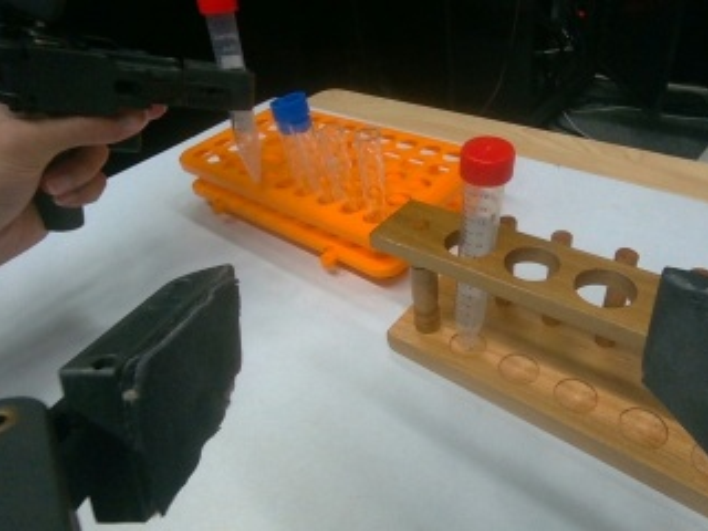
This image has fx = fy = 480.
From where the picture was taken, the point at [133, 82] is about 0.263 meters away.
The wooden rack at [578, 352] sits 0.238 meters from the camera.
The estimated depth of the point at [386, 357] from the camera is 0.280 meters.
